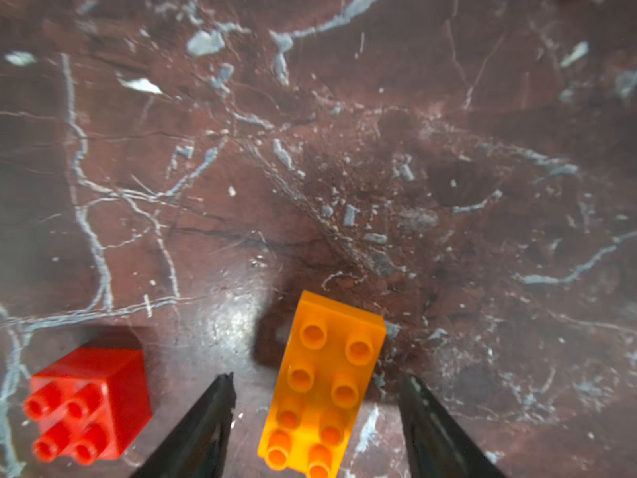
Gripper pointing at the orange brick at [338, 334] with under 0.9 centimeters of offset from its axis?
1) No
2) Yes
1) No
